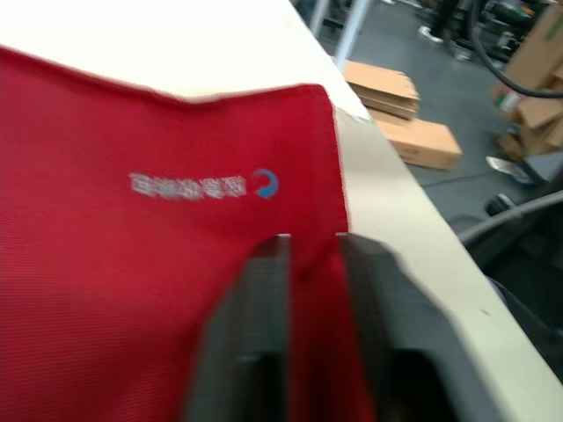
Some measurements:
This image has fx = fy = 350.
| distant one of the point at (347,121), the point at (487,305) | point at (347,121) |
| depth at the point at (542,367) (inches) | 5.7 |
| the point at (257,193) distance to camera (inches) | 4.8 |
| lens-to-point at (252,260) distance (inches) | 3.0 |
